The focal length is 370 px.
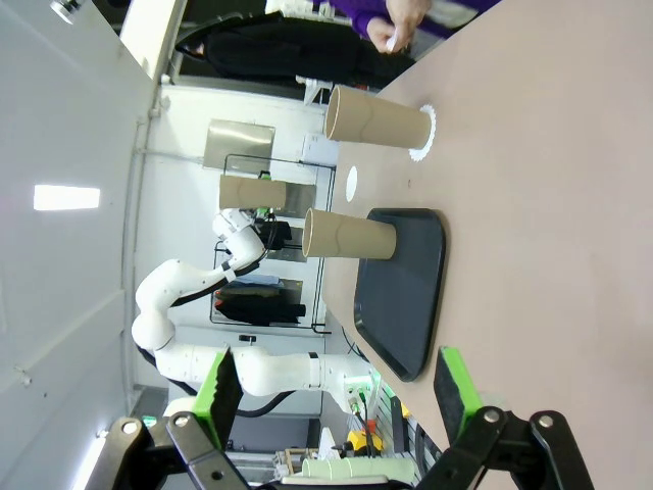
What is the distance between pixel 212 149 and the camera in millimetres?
3995

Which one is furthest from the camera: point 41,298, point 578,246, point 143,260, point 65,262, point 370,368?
point 143,260

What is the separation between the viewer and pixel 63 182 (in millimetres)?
2137

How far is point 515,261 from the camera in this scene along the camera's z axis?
1.149ft

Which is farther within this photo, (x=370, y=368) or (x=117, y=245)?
(x=117, y=245)

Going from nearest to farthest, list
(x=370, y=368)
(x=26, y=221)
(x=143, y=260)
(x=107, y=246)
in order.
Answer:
(x=370, y=368) → (x=26, y=221) → (x=107, y=246) → (x=143, y=260)

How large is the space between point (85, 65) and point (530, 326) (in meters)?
2.99

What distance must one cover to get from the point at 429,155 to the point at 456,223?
5.83 inches

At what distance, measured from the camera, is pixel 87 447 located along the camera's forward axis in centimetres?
251.9

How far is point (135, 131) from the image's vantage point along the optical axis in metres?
3.41

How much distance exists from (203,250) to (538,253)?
411.0 cm

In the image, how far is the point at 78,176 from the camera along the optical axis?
2.34 meters

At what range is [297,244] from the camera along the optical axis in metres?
4.34

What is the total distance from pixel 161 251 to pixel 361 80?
2936mm

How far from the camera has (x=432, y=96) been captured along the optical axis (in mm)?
557

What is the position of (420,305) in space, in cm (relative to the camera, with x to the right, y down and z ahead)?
(13.0, 7.7, 53.7)

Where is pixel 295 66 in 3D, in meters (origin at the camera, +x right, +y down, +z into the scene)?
(-0.239, -1.183, 2.134)

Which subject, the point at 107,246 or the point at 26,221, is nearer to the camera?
the point at 26,221

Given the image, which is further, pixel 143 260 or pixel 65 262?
pixel 143 260

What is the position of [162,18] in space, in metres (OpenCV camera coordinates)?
(-1.918, -2.645, 3.269)

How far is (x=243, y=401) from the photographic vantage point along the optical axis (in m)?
4.21

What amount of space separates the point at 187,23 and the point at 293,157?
2.17m

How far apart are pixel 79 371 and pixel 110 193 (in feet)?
5.44
